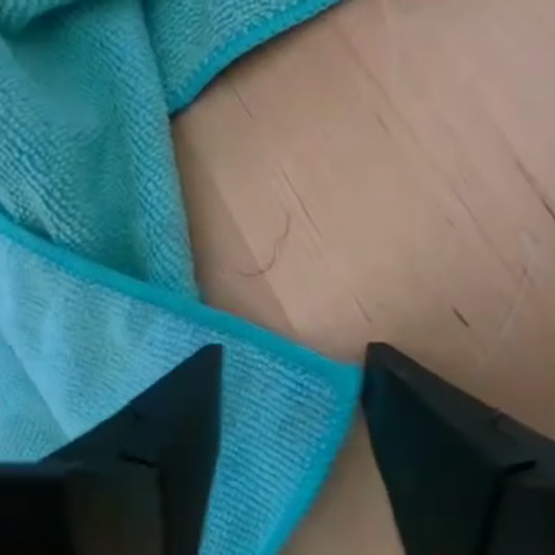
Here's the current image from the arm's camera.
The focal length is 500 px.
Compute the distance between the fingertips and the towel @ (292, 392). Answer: roughly 12 millimetres
